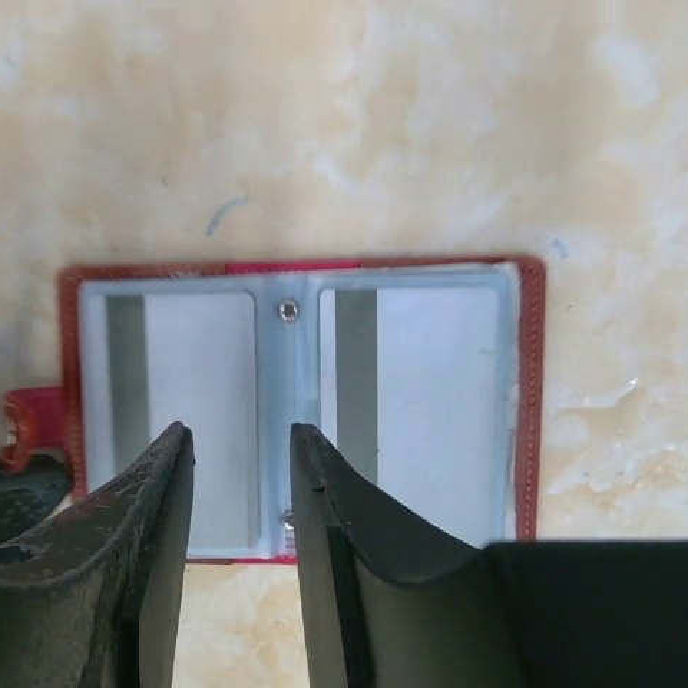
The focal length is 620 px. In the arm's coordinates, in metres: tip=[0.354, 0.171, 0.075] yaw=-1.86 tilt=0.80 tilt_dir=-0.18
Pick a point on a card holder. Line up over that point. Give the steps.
Card holder: pixel (379, 350)
Spot straight below the gripper: (266, 395)
Offset right in the image ≈ 0.037 m
Offset up in the image ≈ 0.016 m
Image right, in the arm's axes = (cos(yaw), sin(yaw)) = (cos(-1.86), sin(-1.86)) = (-0.285, -0.958)
Image up, in the arm's axes = (-sin(yaw), cos(yaw)) = (0.958, -0.285)
Move = offset right × image right + offset up × image up = 0.037 × (-0.285, -0.958) + 0.016 × (0.958, -0.285) = (0.005, -0.040) m
Goal = tip + move = (0.354, 0.171) + (0.005, -0.040) = (0.359, 0.131) m
Length of the move = √(0.005² + (-0.040)²) = 0.040 m
Lined up to begin with (within 0.02 m)? 0.040 ≥ 0.02, so no
